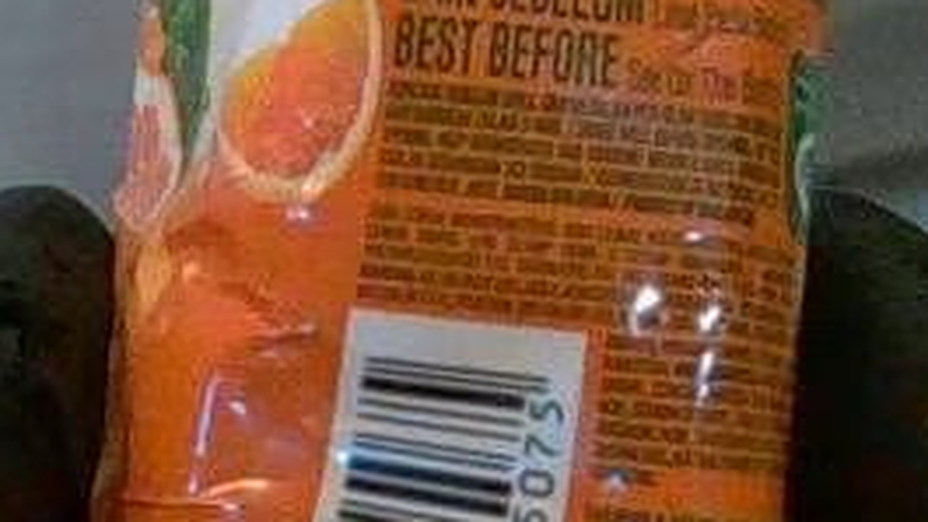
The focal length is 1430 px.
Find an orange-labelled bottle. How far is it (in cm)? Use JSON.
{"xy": [527, 64], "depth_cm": 7.1}
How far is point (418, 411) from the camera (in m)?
0.068
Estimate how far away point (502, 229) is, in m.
0.069
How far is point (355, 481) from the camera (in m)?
0.068
